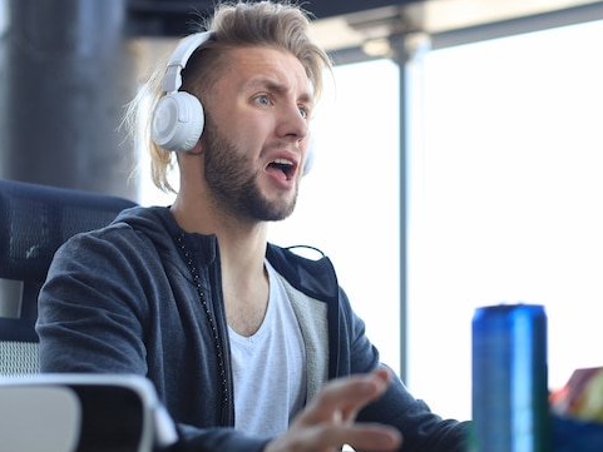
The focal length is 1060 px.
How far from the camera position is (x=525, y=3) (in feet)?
12.5

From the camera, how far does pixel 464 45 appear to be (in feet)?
13.9

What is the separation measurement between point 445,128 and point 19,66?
167 cm

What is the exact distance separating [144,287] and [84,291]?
15 centimetres

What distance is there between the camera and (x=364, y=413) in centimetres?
183

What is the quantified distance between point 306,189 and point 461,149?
24.7 inches

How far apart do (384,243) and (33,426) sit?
131 inches

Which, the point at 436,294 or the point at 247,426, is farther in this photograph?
the point at 436,294

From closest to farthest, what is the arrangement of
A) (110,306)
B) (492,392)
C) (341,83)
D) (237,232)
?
(492,392)
(110,306)
(237,232)
(341,83)

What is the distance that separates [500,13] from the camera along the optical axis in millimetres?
3938

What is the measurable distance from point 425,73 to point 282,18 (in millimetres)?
2182

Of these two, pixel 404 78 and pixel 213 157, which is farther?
pixel 404 78

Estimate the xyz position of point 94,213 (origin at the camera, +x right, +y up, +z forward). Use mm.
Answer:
(-386, 23, 1983)

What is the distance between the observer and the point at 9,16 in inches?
164

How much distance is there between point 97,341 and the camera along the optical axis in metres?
1.37

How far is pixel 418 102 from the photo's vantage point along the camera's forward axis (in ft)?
13.6

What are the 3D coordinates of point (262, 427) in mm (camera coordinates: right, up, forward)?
(-64, -335, 1760)

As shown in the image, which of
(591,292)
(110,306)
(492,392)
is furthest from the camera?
(591,292)

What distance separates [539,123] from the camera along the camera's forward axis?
3890 mm

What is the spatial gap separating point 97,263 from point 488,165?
261 cm

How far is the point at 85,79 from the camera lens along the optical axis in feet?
13.4

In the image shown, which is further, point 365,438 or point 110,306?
point 110,306

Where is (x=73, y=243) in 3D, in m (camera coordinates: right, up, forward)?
(-0.35, -0.03, 1.63)
